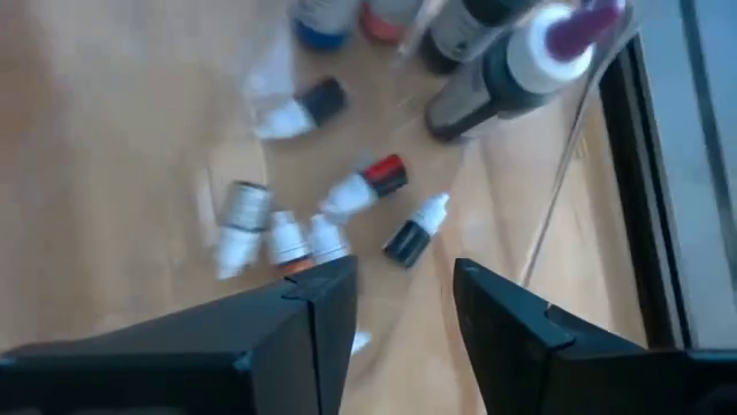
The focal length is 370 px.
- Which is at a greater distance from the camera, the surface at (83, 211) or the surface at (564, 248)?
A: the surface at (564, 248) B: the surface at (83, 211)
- A
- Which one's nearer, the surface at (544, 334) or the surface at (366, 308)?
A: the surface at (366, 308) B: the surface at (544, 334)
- B
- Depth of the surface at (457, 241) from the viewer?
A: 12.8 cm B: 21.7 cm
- B
